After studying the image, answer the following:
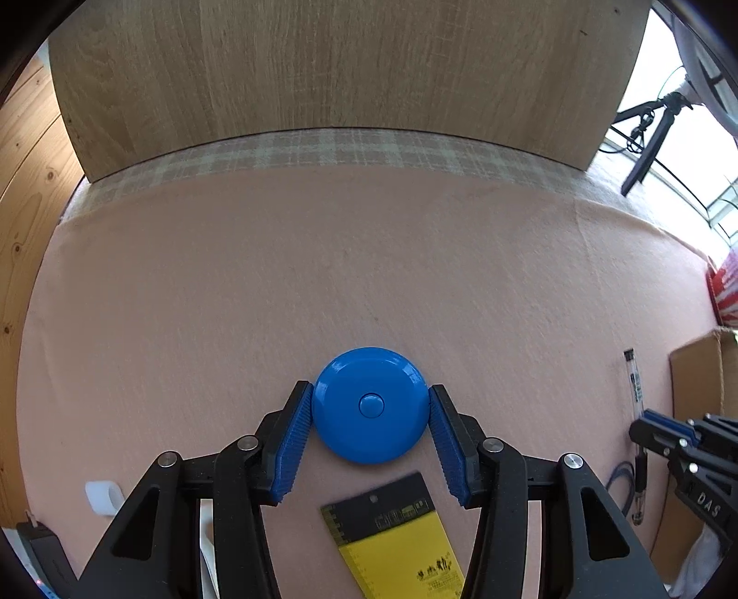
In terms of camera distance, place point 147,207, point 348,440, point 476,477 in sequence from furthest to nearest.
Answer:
point 147,207 > point 348,440 > point 476,477

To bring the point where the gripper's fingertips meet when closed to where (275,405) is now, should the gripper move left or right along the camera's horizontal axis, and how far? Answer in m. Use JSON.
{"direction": "left", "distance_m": 0.041}

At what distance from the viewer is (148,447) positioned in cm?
9.9

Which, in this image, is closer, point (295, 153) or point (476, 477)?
point (476, 477)

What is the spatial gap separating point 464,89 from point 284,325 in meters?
0.220

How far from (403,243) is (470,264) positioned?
0.039m

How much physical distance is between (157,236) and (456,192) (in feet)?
0.649

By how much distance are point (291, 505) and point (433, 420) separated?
73 millimetres

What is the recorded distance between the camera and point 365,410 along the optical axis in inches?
4.02

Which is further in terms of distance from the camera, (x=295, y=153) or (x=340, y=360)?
(x=295, y=153)

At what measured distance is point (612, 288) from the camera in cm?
16.1

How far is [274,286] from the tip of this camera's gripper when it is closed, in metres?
0.067

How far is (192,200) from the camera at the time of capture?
0.151 m

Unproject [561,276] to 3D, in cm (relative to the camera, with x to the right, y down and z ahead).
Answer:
(12.7, -2.3, 15.7)

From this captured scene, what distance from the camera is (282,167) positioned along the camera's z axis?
16.5 centimetres

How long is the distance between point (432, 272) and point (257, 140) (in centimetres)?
16.3

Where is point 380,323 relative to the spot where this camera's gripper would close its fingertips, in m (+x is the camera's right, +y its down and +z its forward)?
(0.006, -0.029, 0.003)

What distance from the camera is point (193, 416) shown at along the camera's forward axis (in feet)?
0.358

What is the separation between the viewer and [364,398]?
103 millimetres

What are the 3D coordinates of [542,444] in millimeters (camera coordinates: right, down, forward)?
(93, 71, 119)

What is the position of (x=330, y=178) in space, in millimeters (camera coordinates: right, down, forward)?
(-25, -83, 164)

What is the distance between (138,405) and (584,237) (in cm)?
32.0

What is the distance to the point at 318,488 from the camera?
0.345ft

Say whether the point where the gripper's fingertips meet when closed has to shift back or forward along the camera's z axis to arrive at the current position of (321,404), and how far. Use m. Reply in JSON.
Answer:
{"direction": "back", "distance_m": 0.027}

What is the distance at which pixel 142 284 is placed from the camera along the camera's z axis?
0.128 m

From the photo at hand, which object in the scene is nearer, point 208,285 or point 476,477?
point 476,477

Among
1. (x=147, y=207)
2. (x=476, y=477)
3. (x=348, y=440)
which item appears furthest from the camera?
(x=147, y=207)
